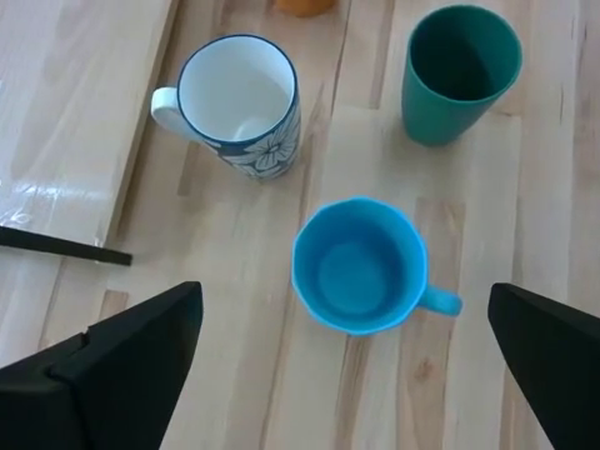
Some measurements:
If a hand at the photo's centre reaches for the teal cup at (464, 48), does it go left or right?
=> right
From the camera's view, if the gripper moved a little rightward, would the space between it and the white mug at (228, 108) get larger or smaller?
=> larger
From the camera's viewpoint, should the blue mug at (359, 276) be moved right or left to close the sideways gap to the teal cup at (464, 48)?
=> right
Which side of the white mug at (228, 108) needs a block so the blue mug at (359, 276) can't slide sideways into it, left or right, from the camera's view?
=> right
